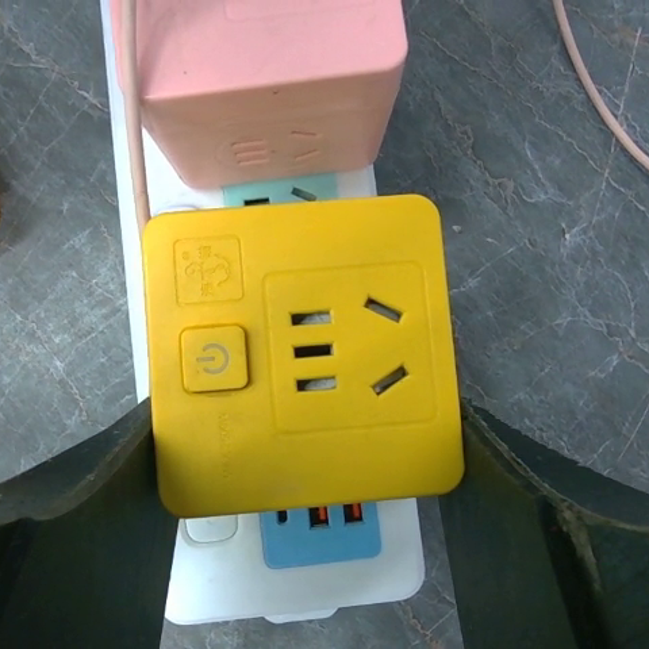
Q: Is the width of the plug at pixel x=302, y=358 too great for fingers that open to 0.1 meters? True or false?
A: false
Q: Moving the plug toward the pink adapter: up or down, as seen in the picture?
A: up
